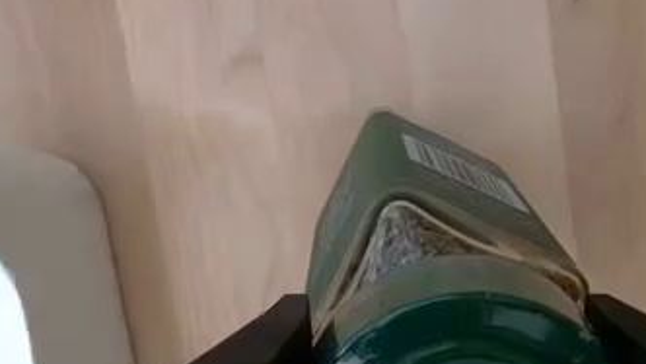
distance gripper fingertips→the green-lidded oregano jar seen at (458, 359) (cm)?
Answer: 2.6
